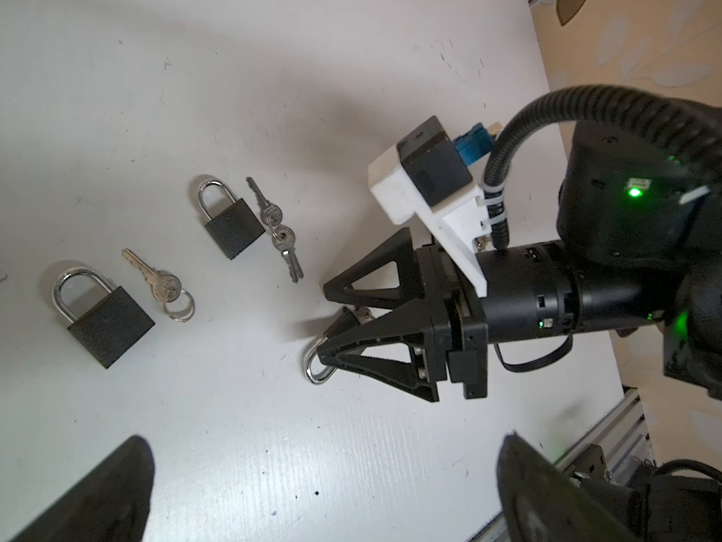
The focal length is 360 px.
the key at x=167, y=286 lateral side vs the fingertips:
left
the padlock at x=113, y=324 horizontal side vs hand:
left
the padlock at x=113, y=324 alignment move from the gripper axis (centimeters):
left 11.3, down 2.9
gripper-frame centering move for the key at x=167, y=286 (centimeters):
left 9.7, down 2.7
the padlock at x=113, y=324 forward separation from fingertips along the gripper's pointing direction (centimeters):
9.5
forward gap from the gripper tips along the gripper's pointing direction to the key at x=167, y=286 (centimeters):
12.7
